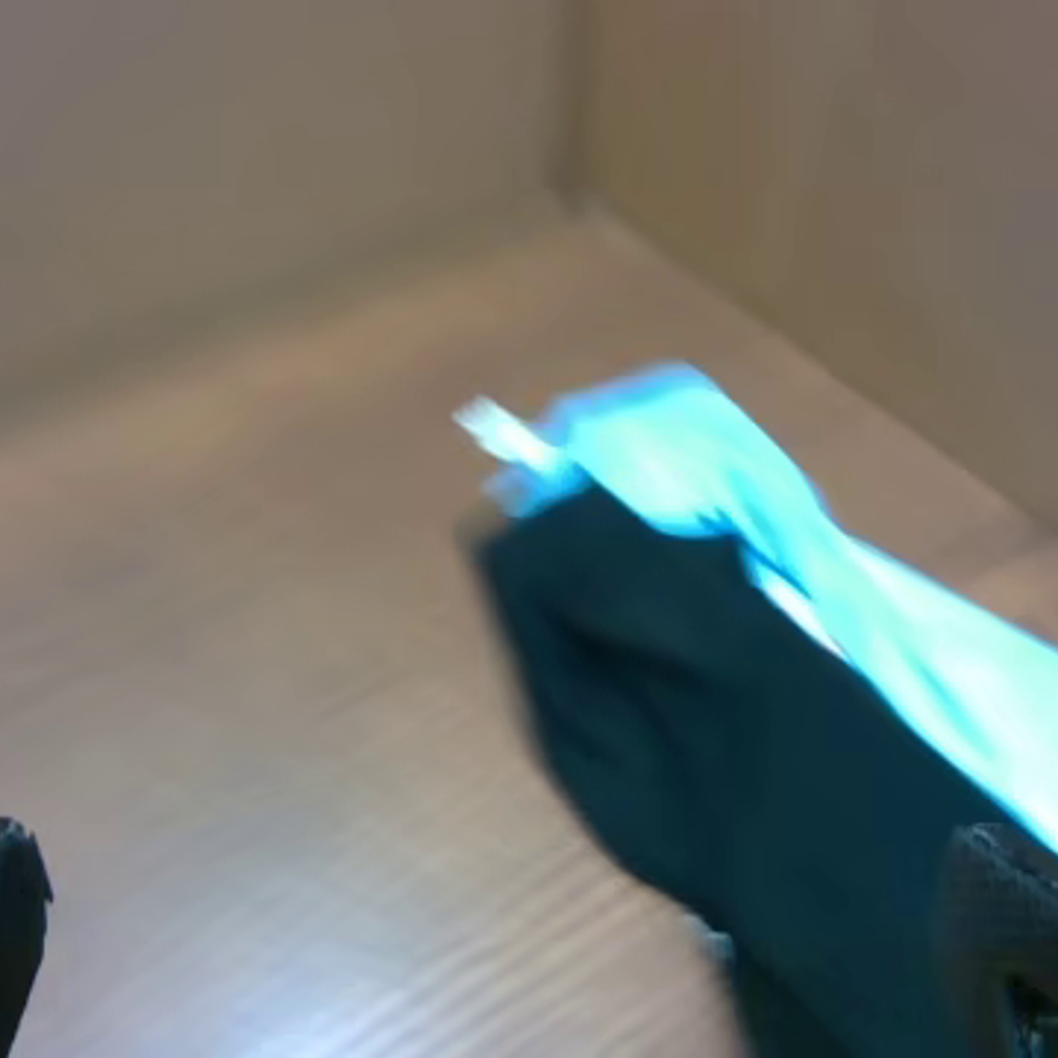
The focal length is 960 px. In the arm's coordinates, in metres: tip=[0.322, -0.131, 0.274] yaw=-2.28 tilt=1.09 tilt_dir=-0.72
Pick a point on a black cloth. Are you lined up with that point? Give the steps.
Black cloth: at (753, 783)
Where the gripper would land, going straight down: below the image
Offset right in the image ≈ 0.117 m
Offset up in the image ≈ 0.129 m
Image right, in the arm's axes = (cos(yaw), sin(yaw)) = (cos(-2.28), sin(-2.28)) = (-0.651, -0.759)
Image up, in the arm's axes = (-sin(yaw), cos(yaw)) = (0.759, -0.651)
Move = offset right × image right + offset up × image up = 0.117 × (-0.651, -0.759) + 0.129 × (0.759, -0.651) = (0.022, -0.173) m
Goal = tip + move = (0.322, -0.131) + (0.022, -0.173) = (0.344, -0.304) m
Distance to move = √(0.022² + (-0.173)²) = 0.174 m
Lined up (within 0.02 m)? 0.174 ≥ 0.02, so no
